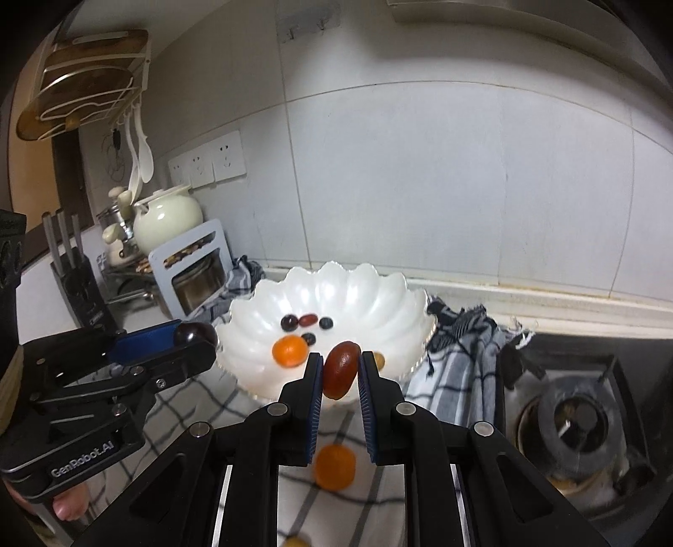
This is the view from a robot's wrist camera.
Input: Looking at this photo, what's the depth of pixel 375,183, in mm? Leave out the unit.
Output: 371
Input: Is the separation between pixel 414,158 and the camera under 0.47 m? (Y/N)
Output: Y
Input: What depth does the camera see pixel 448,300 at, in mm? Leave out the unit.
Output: 407
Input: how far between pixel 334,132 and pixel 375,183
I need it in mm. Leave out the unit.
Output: 104
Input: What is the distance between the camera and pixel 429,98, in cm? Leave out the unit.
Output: 27.1
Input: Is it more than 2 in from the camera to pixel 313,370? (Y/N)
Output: Y
